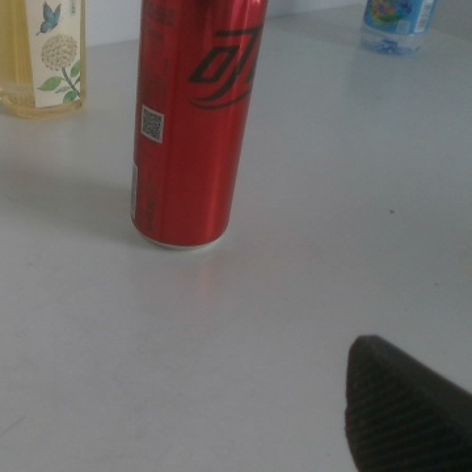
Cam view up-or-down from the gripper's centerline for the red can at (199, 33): up
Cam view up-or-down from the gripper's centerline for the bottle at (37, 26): up
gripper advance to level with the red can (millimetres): 164
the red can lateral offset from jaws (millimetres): right: 18
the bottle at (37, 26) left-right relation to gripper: left
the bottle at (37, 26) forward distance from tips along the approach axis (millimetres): 333
